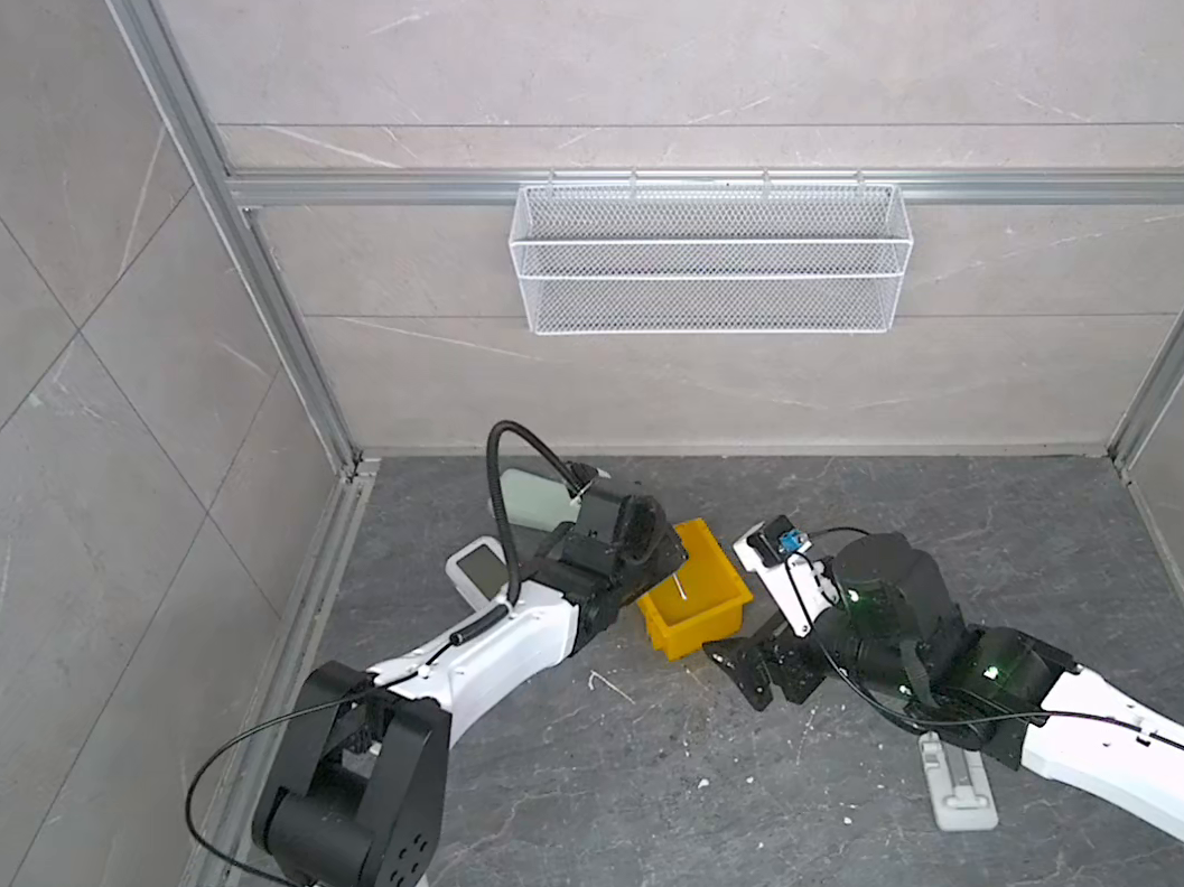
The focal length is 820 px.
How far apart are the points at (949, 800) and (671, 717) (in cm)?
32.0
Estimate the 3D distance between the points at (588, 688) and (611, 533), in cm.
33.7
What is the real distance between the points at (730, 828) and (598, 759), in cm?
16.7
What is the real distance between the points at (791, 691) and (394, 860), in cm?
31.6
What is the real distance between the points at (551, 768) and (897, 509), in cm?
59.5
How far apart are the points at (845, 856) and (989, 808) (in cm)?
16.6
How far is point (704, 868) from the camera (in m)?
0.849
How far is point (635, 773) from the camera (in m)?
0.915
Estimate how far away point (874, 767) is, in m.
0.922
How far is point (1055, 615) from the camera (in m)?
1.057
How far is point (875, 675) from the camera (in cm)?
60.6
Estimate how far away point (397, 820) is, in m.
0.467
